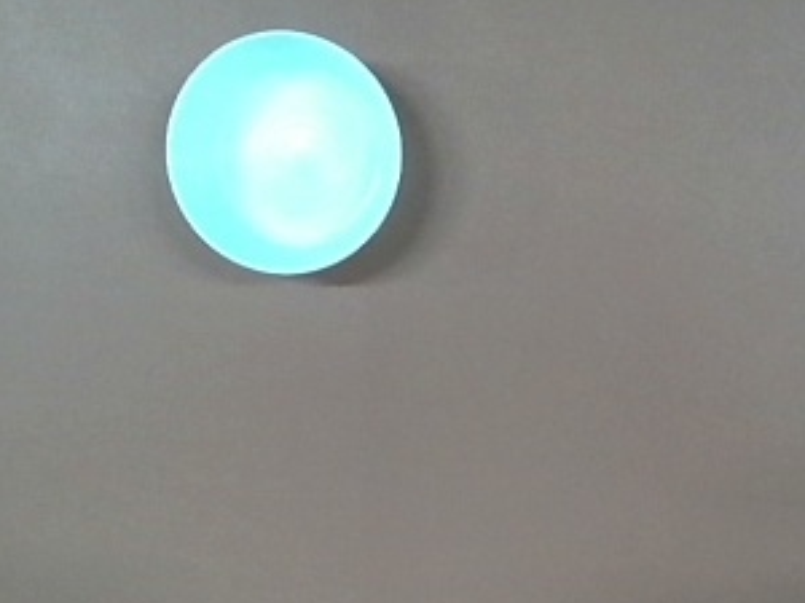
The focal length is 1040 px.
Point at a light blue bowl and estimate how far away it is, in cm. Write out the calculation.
Pixel: (285, 148)
Opposite edges: (284, 30), (284, 274)
Size in pixels = 274 - 30 = 244 px
Real size ≈ 12.2 cm
Distance from the camera = focal length · real size / size in pixels = 1040 · 12.2 / 244 = 52.0 cm
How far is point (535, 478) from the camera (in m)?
0.586
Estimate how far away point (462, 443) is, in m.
0.585
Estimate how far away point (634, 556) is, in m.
0.591
